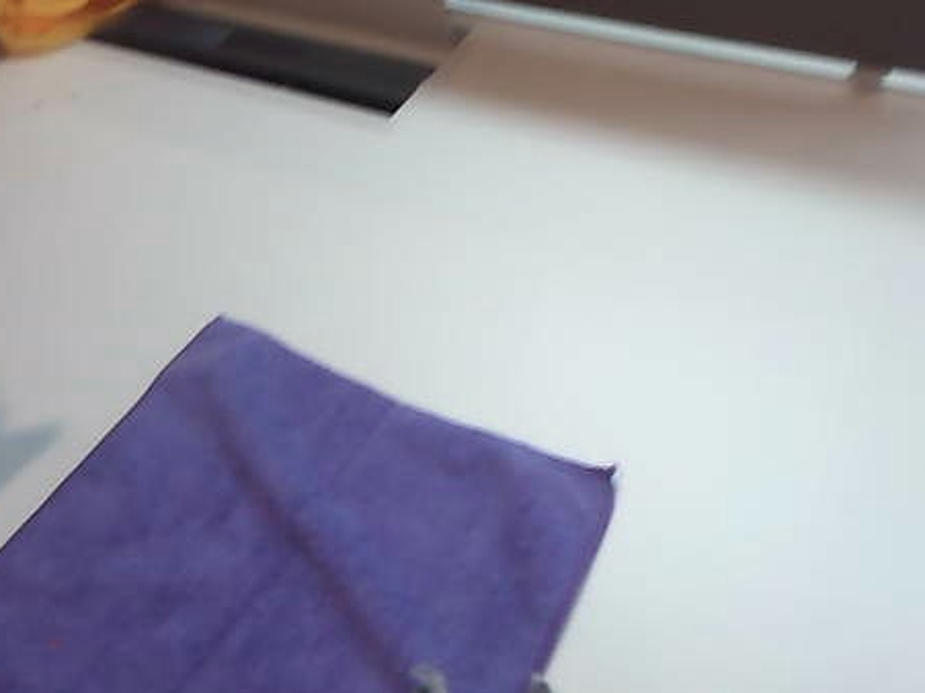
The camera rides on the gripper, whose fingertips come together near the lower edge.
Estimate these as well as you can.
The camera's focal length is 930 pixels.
[request] What's the sideways correction so the jaws line up with the cloth at (257, 532)? A rough figure will do.
[reply] From here, 163mm left.
[request] what depth is the cloth at (257, 532) at
A rough figure will do.
[reply] Approximately 487mm.
